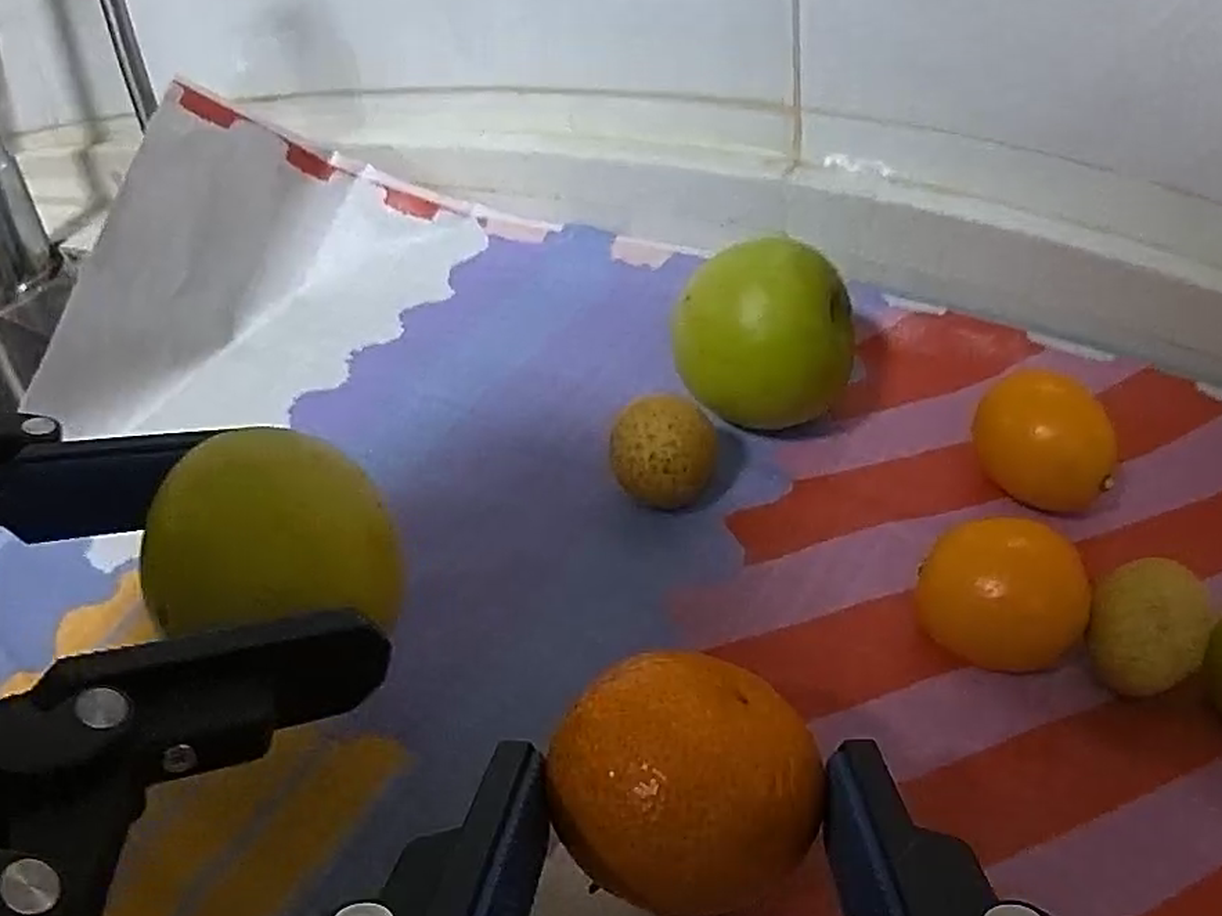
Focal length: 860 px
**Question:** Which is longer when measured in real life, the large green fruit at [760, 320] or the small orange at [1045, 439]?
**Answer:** large green fruit

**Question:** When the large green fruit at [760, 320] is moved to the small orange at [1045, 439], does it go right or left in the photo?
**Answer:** right

